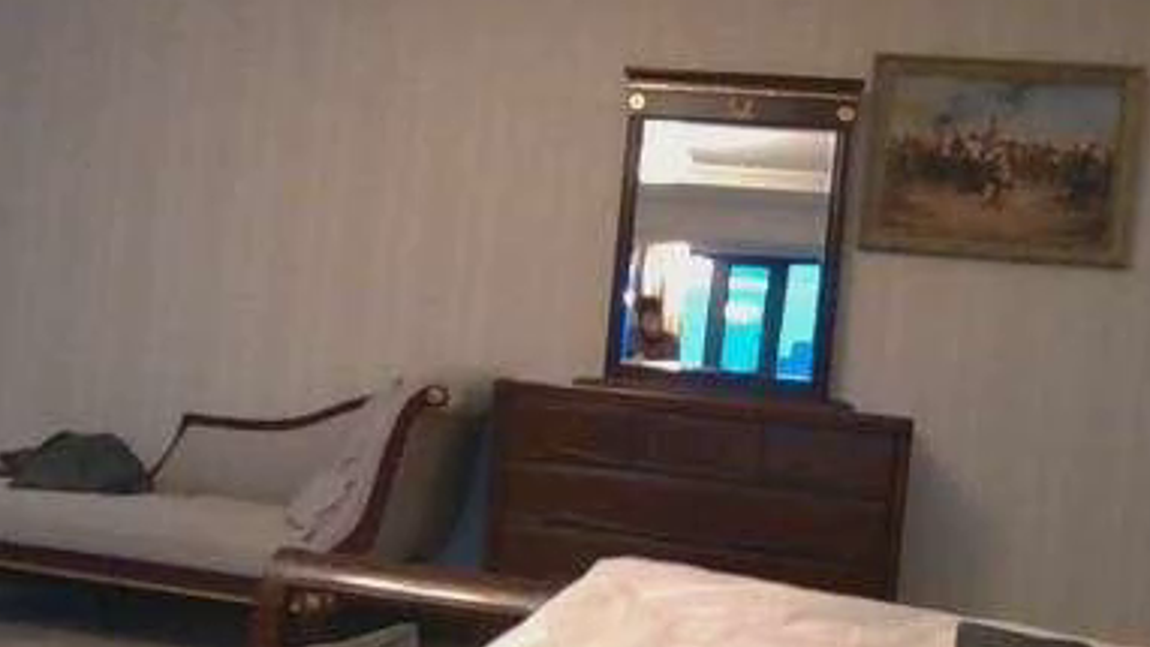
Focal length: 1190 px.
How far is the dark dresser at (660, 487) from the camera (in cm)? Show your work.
True size ≈ 110.8 cm
Edges: (492, 478), (900, 501)
Size in pixels = √((900 - 492)² + (501 - 478)²) = 409 px
Depth = focal length · true size / size in pixels = 1190 · 110.8 / 409 = 322.4 cm
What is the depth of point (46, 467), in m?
3.673
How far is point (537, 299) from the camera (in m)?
3.795
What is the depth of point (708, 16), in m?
3.731
